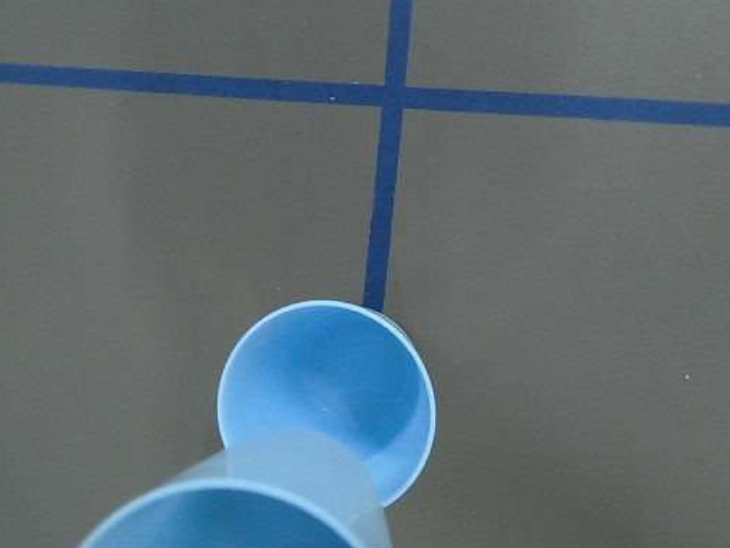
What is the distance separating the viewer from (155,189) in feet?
1.052

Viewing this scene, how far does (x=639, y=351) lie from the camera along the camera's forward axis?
296 mm

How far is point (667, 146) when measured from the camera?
0.951 ft

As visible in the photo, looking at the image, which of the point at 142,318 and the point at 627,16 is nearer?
the point at 627,16

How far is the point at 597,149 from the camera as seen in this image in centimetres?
29.4

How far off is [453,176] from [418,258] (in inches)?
1.59

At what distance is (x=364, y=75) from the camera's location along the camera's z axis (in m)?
0.305

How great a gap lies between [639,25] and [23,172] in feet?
0.990

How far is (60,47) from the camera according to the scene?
1.063 ft

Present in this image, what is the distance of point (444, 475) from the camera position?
309mm

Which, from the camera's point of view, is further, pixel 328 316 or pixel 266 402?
pixel 328 316

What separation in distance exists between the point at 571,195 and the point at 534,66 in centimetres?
6.0

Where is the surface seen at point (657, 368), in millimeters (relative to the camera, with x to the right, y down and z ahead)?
(128, 41, 295)

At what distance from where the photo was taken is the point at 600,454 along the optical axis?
30.0cm

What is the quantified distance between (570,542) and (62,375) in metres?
0.257

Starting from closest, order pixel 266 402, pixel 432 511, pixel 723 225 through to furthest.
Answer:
1. pixel 266 402
2. pixel 723 225
3. pixel 432 511

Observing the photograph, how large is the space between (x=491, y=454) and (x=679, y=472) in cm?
8.0

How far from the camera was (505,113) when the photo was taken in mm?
298

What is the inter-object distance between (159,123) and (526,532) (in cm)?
25.9

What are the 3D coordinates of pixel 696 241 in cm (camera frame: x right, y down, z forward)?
(14.3, -1.4, 29.0)

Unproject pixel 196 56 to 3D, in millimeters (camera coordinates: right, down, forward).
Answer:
(-82, -106, 315)

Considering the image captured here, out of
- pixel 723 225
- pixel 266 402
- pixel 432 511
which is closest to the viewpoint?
pixel 266 402

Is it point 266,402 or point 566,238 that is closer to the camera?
point 266,402
